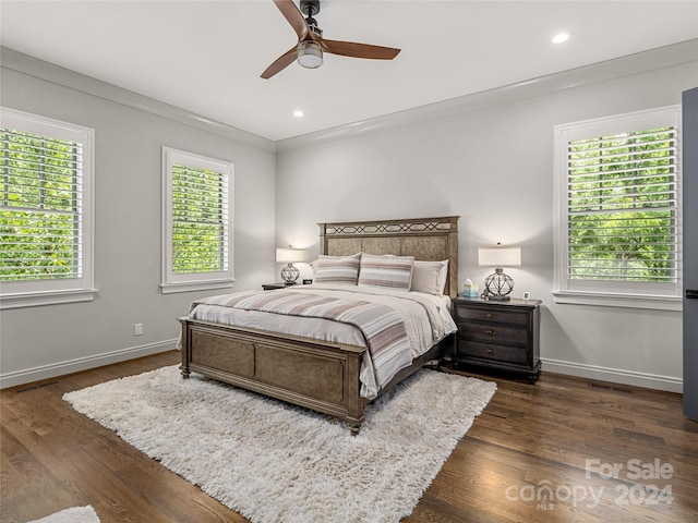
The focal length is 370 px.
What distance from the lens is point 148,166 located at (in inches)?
167

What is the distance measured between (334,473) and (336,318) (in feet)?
3.10

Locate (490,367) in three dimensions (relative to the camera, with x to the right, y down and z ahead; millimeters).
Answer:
(1372, 1033, 3553)

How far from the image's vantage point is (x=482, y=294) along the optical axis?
394 cm

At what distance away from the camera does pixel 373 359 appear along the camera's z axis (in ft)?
7.94

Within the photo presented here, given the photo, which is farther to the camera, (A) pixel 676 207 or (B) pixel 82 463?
(A) pixel 676 207

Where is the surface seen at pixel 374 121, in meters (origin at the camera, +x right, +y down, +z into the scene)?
(0.33, -1.83, 4.76)

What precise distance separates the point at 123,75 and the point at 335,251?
306cm

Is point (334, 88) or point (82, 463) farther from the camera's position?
point (334, 88)

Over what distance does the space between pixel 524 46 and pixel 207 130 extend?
3795 mm

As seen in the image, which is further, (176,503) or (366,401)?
(366,401)

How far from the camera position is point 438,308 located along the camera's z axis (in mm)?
3514

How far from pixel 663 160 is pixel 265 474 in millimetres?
3971

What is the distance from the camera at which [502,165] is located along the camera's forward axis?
3986 millimetres

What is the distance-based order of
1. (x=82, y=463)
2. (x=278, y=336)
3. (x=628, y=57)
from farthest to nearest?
(x=628, y=57), (x=278, y=336), (x=82, y=463)

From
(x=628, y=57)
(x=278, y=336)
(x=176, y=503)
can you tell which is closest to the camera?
(x=176, y=503)

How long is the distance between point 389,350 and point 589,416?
1.56 m

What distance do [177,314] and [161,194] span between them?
4.84ft

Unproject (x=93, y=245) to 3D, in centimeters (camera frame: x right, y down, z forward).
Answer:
(-261, -16, 374)

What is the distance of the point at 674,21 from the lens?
276cm

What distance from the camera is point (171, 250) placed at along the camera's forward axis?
14.7ft

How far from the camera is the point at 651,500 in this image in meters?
1.78

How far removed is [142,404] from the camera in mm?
2822
